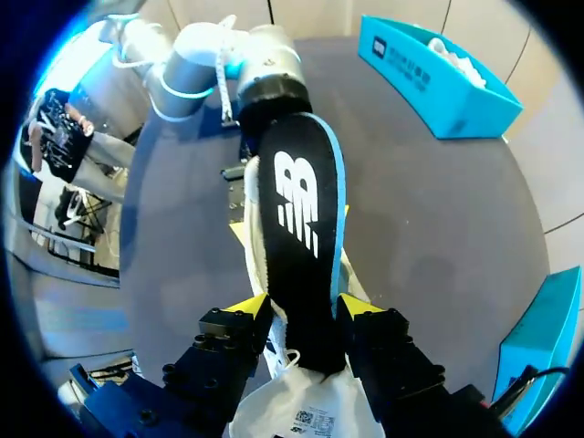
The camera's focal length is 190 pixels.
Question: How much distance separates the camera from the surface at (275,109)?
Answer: About 13.5 cm.

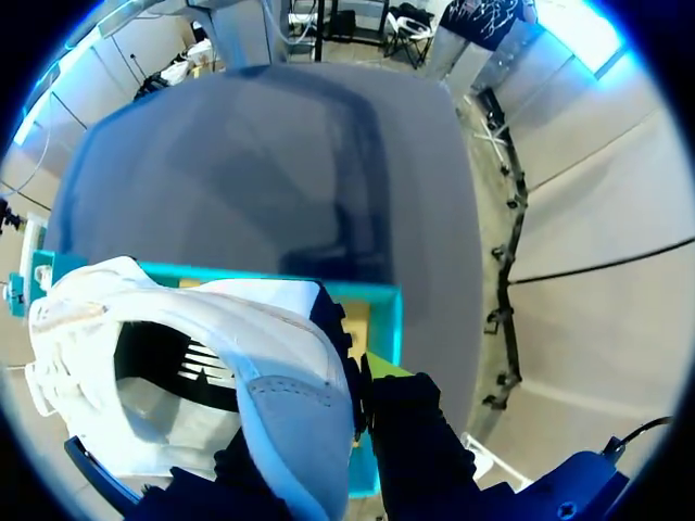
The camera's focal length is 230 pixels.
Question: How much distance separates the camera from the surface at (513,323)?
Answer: About 118.0 cm.

